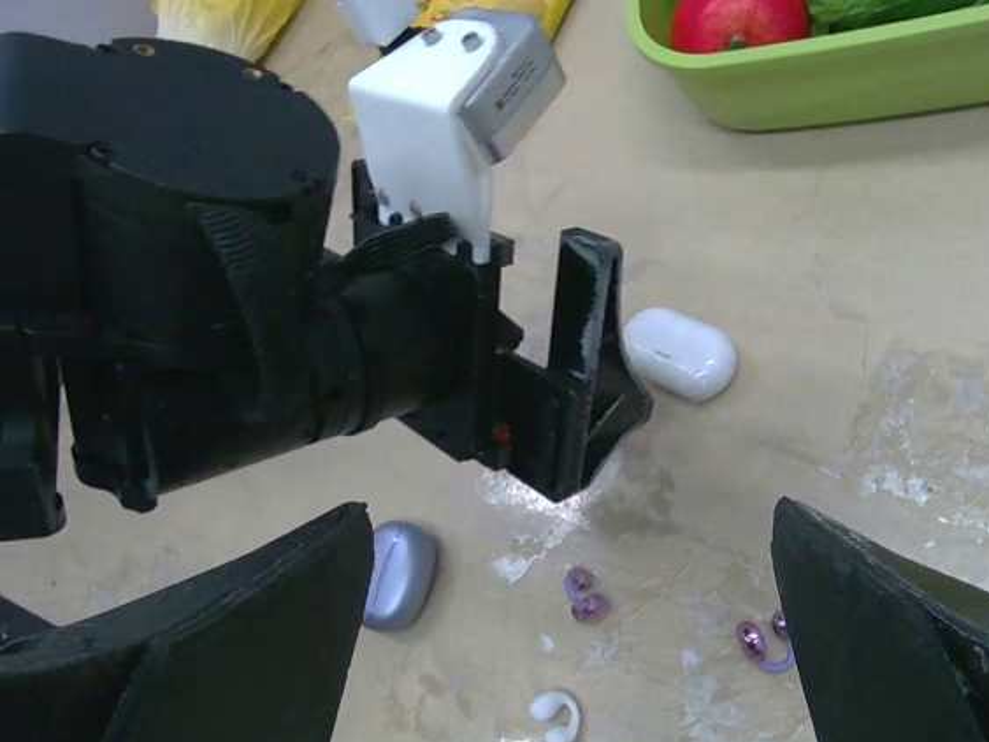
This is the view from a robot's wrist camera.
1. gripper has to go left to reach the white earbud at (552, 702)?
Yes.
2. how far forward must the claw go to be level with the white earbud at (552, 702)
About 36 mm.
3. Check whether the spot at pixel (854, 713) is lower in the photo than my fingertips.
Yes.
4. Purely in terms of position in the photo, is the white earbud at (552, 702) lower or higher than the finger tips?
Lower.
